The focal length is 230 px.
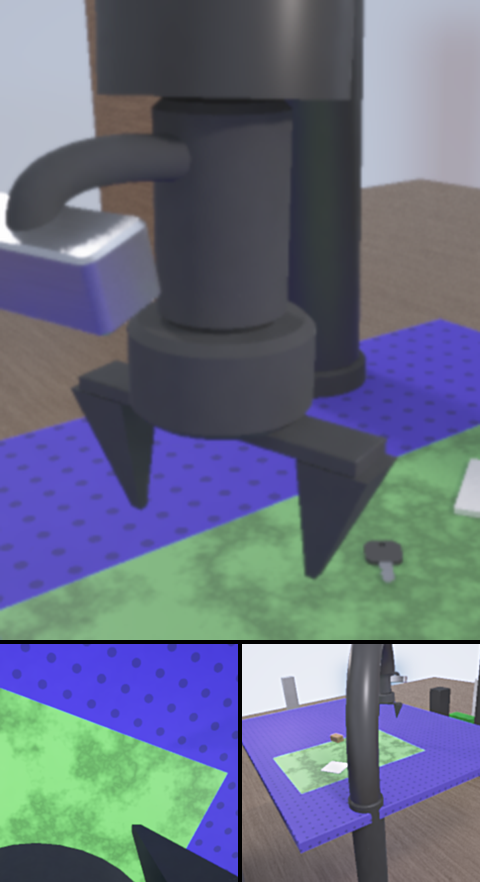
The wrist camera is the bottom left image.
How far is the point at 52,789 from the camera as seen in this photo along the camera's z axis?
21.2 centimetres

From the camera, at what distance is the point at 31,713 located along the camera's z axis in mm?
189

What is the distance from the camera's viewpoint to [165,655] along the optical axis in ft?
0.658

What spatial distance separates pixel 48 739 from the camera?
199mm

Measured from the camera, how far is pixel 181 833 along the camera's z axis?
0.832ft
